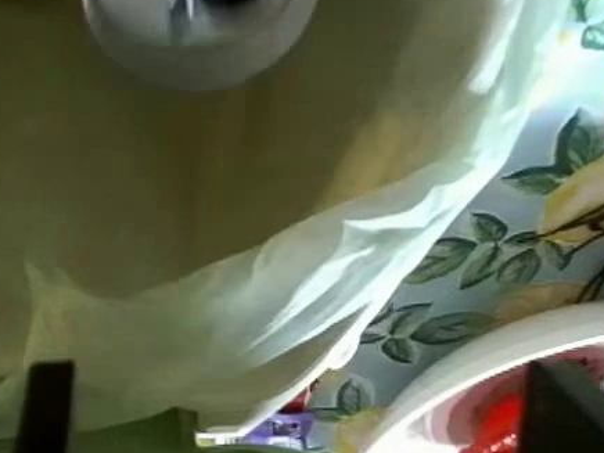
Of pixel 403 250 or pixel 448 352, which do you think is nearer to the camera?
pixel 403 250

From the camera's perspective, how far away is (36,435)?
0.424 ft

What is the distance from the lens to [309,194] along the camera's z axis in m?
0.315

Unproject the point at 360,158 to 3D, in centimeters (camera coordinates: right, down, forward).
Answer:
(1.6, -1.9, 29.7)

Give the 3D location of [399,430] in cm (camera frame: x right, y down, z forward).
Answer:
(5.9, 12.7, 64.6)

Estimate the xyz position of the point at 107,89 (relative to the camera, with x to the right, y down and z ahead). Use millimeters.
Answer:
(-69, -49, 359)

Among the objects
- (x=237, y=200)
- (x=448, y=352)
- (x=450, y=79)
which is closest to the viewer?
(x=450, y=79)

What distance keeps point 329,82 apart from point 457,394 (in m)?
0.377

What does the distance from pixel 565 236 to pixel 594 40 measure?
0.470 ft

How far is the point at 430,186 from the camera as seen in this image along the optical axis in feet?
0.904

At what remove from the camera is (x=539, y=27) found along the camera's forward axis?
0.269m

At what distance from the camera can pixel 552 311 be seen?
2.291ft

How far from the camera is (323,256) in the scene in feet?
0.908

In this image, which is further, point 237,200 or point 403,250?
point 237,200

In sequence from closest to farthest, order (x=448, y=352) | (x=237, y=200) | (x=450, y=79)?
(x=450, y=79), (x=237, y=200), (x=448, y=352)

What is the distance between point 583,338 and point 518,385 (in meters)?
0.051

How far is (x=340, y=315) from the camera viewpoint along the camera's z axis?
0.291 m

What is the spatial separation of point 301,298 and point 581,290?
1.459ft

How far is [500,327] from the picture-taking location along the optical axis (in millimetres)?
660

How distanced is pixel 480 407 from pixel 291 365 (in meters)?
0.400

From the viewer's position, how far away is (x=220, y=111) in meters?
0.359

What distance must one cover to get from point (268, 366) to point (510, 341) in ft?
1.176
